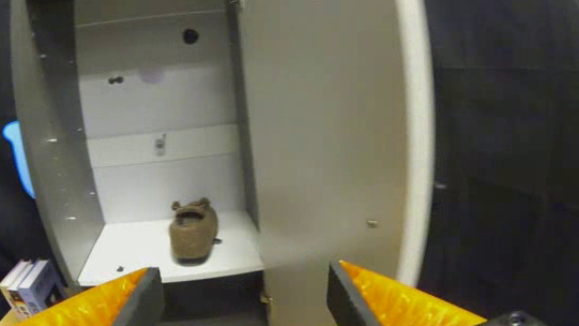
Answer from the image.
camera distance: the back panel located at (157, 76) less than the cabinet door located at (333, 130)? Nope
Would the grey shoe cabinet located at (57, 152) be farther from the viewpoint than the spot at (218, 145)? Nope
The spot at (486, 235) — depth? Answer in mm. Approximately 921 mm
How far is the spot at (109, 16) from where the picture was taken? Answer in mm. Approximately 624 mm
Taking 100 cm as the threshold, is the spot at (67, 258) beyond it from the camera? Nope
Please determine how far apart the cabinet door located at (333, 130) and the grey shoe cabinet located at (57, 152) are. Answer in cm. Approximately 46.9 cm
